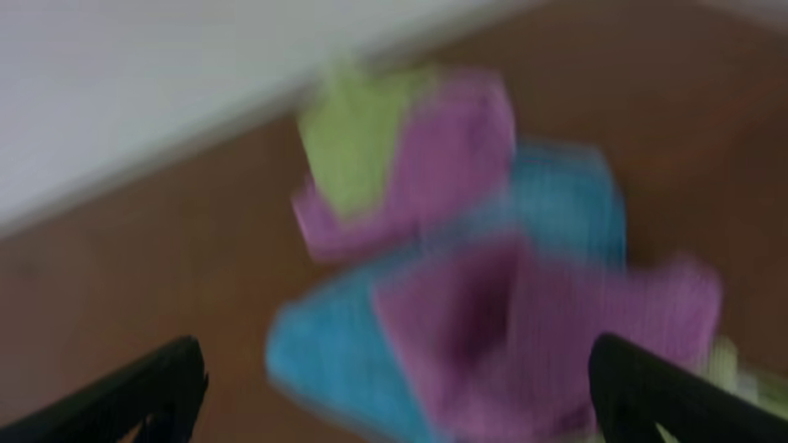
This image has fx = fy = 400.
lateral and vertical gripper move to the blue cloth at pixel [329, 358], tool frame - 1.9in to the left; 6.0in down
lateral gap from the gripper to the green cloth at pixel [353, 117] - 1.5in to the left
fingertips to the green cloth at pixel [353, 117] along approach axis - 13.0in
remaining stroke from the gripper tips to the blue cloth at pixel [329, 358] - 6.3in
